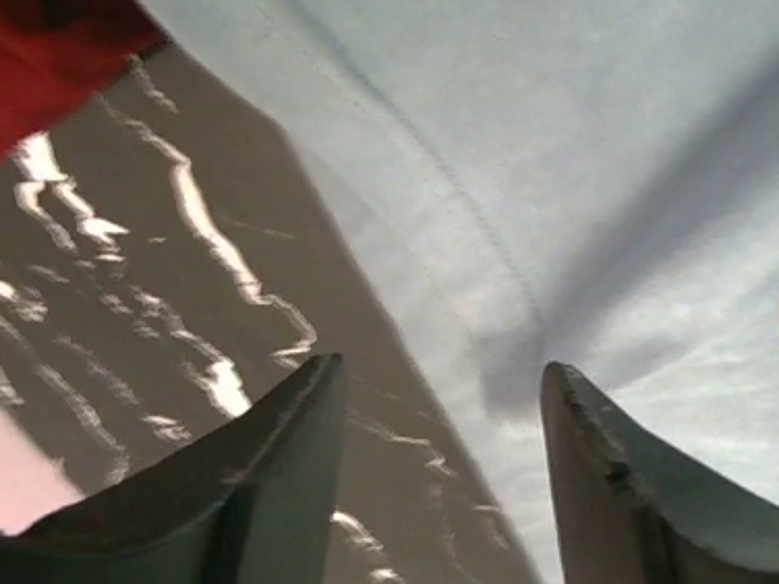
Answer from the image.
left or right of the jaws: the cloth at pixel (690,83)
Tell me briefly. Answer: Looks like right.
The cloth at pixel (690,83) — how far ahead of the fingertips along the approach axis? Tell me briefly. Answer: Roughly 61 millimeters.
